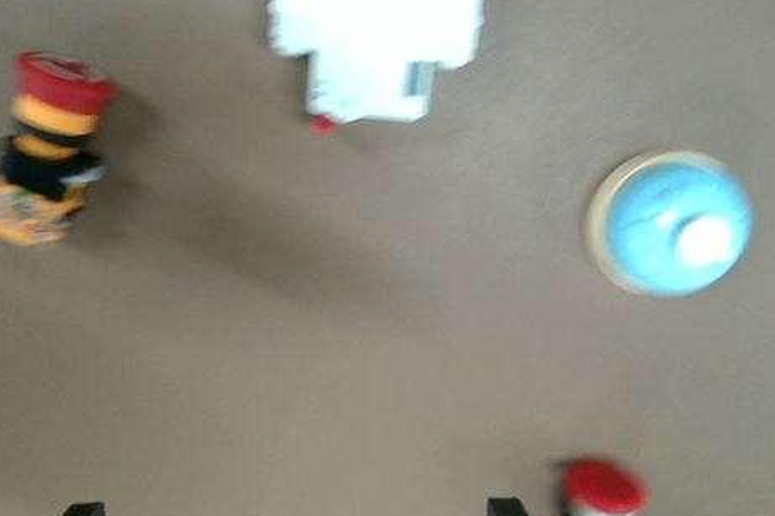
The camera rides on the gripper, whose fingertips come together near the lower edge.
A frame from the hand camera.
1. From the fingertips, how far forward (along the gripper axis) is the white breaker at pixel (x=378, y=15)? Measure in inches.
3.9 inches
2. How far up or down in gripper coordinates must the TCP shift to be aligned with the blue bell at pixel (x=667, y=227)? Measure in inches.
up 2.7 inches
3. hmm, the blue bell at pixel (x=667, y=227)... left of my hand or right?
right
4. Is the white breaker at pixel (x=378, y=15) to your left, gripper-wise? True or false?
false
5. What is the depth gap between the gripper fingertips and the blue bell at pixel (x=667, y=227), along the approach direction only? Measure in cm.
11.2 centimeters
